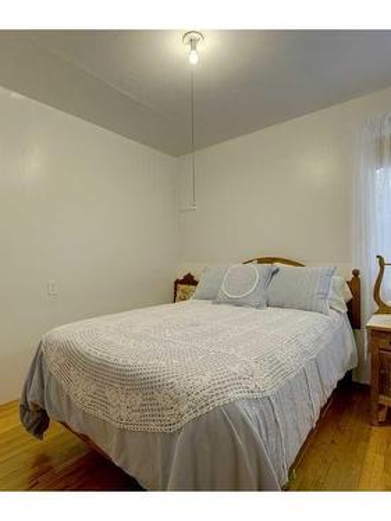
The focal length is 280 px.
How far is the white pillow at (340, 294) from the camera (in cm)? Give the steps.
Endpoints: (343, 277), (337, 312)
Actual size ~ 27.2 cm
Apparent size = sqrt((343 - 337)**2 + (312 - 277)**2) = 36 px
Distance = focal length * actual size / apparent size = 280 * 27.2 / 36 = 211.6 cm
